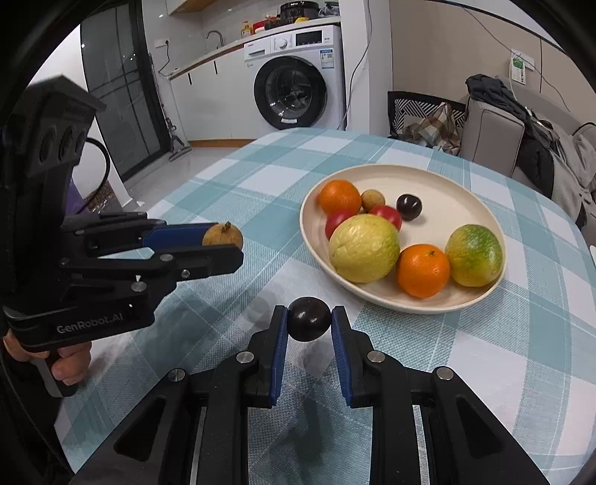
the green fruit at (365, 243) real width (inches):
2
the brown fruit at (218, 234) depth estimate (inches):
5
